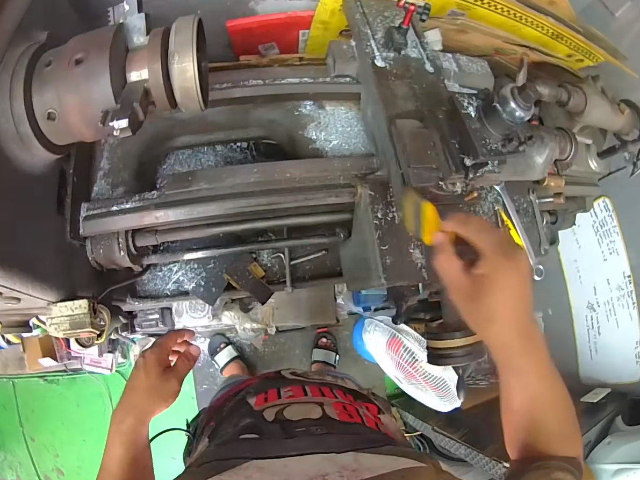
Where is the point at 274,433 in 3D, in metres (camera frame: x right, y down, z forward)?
(-0.043, 0.191, 0.286)

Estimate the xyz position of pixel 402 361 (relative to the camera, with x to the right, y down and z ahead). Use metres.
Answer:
(0.254, 0.364, 0.931)

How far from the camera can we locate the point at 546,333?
1043 millimetres

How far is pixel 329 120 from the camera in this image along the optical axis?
24.92 inches

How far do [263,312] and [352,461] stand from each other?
0.93m

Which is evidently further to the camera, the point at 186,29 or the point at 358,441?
the point at 186,29

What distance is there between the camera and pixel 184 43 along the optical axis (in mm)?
297

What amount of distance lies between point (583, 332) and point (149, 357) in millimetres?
1261

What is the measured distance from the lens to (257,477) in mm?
211

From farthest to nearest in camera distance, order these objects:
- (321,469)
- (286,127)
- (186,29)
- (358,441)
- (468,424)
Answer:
(468,424), (286,127), (186,29), (358,441), (321,469)

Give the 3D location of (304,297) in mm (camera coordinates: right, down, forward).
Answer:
(-50, 184, 1042)

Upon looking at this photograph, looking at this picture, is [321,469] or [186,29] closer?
[321,469]

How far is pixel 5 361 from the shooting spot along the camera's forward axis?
3.224ft

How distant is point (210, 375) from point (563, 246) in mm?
1475

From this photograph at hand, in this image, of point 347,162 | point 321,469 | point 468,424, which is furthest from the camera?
point 468,424

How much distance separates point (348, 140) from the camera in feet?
2.05

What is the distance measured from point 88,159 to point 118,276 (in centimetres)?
25.5

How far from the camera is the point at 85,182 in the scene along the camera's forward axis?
49.2cm

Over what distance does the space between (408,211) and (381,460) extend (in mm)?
299

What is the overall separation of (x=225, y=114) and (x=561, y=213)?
3.124 ft

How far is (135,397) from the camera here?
327 millimetres

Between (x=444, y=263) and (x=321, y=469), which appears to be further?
(x=444, y=263)

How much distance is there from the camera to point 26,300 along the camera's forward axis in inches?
13.49
